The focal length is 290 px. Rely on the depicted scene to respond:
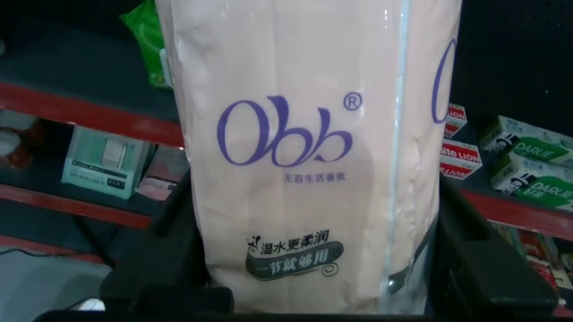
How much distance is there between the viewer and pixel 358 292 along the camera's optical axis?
0.085 metres

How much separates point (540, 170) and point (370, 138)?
477 millimetres

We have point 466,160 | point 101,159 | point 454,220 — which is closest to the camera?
point 454,220

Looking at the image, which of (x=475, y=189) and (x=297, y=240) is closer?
(x=297, y=240)

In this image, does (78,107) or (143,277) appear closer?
(143,277)

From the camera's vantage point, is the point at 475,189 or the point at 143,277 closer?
the point at 143,277

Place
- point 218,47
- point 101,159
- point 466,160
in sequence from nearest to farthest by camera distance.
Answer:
point 218,47 < point 466,160 < point 101,159

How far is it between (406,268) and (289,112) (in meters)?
0.058

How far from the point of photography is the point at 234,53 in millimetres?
65

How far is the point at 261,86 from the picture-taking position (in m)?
0.067

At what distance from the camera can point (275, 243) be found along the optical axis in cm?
7.9

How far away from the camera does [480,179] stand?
447 millimetres

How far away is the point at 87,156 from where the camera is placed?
0.742 m

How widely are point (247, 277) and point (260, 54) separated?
0.059 m

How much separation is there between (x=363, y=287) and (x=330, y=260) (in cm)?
1.3

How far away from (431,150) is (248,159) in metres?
0.050

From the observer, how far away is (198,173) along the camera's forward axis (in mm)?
77

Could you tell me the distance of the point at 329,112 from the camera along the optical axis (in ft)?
0.227

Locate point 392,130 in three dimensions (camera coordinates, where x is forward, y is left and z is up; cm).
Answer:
(7.3, -2.7, 0.8)

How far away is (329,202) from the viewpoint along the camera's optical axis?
0.252ft

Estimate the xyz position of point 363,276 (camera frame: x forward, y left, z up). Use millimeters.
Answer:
(84, -23, -32)

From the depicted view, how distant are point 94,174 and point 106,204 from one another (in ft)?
0.266

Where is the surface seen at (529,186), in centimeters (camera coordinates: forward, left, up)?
(42.4, -35.6, -3.3)
